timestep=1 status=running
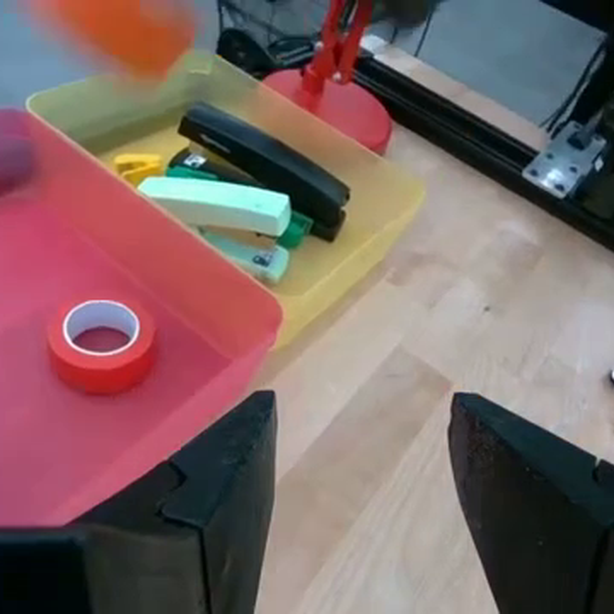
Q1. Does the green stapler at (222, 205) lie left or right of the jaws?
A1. Left.

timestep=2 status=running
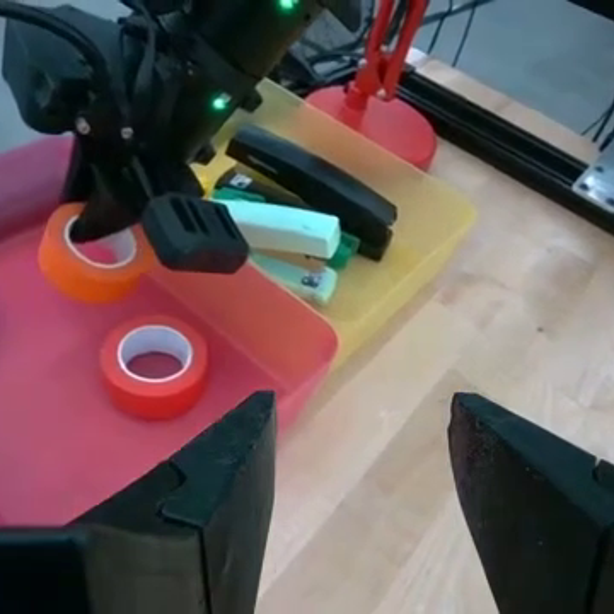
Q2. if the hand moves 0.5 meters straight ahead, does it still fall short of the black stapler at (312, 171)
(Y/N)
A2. N.

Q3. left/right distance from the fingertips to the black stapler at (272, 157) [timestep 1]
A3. Left: 0.040 meters.

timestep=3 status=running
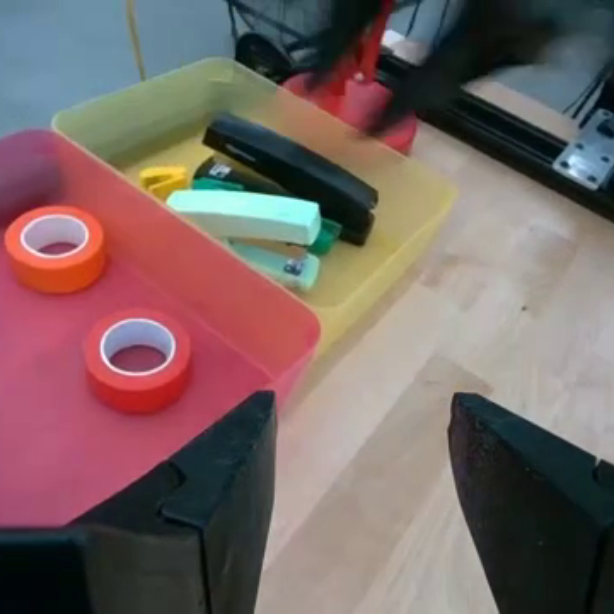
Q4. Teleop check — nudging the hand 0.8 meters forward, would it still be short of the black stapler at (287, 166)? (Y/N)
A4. N.

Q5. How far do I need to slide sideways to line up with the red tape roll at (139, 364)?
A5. Left: 0.117 meters.

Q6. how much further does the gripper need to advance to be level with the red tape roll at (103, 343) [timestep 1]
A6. 0.223 meters.

